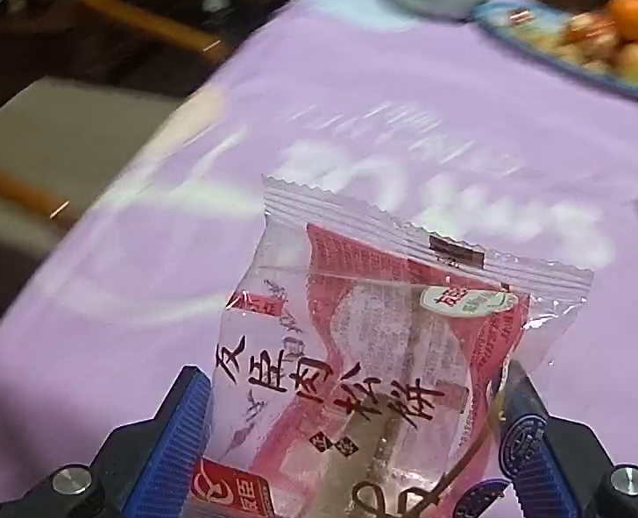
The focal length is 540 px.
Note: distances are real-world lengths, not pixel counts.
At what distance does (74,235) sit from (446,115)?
1.091 feet

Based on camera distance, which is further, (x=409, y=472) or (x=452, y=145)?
(x=452, y=145)

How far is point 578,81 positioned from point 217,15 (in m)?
1.941

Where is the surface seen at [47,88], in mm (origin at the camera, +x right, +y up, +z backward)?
(-549, 333, -949)

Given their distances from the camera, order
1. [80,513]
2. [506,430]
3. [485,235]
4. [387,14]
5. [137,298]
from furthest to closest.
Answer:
[387,14], [485,235], [137,298], [506,430], [80,513]

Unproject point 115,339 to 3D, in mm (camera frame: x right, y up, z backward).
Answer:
(-93, -37, -232)

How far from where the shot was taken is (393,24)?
64.5 centimetres

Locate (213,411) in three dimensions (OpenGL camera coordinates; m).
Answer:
(-0.023, -0.033, -0.113)

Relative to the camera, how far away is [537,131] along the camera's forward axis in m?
0.472

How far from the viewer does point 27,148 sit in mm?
792

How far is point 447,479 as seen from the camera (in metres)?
0.101

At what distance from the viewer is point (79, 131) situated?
2.759ft

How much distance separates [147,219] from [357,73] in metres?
0.290

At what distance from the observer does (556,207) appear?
37.8cm

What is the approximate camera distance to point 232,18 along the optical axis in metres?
2.196

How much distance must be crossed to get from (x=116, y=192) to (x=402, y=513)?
10.49 inches

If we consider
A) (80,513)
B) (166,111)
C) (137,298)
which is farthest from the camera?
(166,111)

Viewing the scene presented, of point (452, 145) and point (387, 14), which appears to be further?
point (387, 14)

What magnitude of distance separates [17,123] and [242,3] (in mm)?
1659

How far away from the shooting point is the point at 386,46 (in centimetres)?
57.6

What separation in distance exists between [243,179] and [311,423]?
0.832 ft

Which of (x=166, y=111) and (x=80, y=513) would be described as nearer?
(x=80, y=513)

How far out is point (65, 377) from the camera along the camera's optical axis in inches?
8.36
